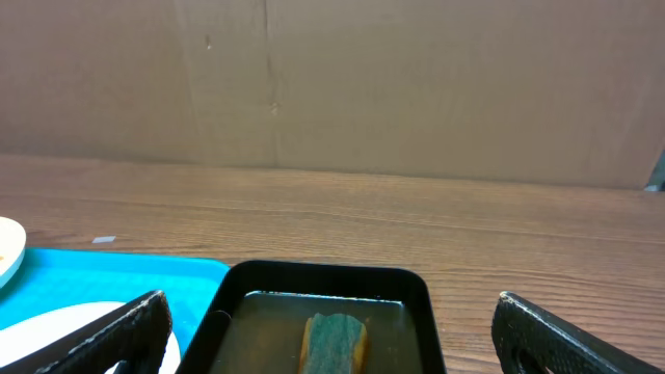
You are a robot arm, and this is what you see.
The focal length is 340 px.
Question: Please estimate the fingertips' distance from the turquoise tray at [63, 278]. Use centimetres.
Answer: 39.5 centimetres

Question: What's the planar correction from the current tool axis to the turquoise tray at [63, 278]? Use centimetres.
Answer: Left 28.8 centimetres, then down 16.9 centimetres

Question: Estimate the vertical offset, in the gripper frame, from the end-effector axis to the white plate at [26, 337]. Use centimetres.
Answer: Down 16.2 centimetres

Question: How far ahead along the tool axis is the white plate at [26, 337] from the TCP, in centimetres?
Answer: 13.0 centimetres

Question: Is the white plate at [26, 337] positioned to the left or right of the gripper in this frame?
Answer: Left

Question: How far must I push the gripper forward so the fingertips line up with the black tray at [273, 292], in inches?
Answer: 7.6 inches

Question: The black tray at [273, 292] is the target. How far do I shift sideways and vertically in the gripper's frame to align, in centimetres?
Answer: Left 5.8 centimetres, then down 16.9 centimetres

